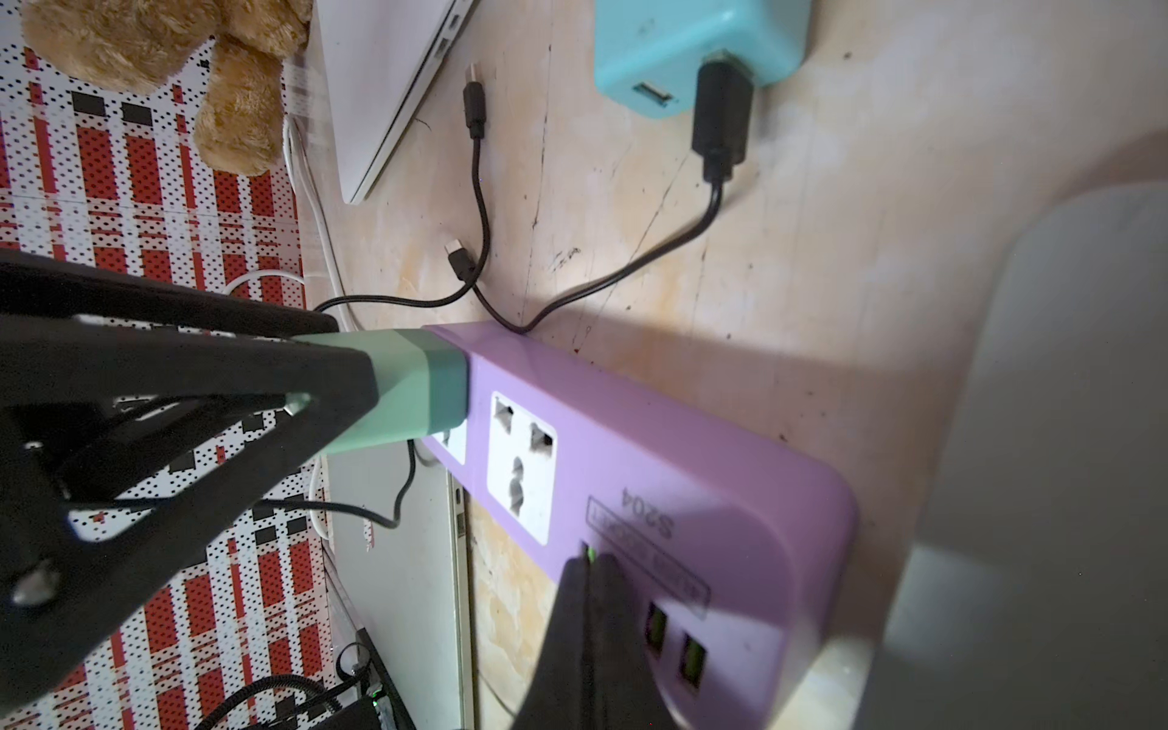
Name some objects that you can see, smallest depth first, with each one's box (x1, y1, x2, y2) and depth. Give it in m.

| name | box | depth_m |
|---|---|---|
| purple power strip | [425, 322, 857, 730] | 0.072 |
| black USB cable | [316, 58, 754, 335] | 0.079 |
| light blue charger adapter | [594, 0, 812, 118] | 0.083 |
| silver laptop | [316, 0, 474, 204] | 0.220 |
| silver laptop | [326, 443, 475, 730] | 0.275 |
| brown teddy bear | [22, 0, 312, 176] | 0.299 |
| red checkered cloth | [0, 1, 336, 730] | 0.463 |
| white cable | [283, 115, 358, 332] | 0.474 |

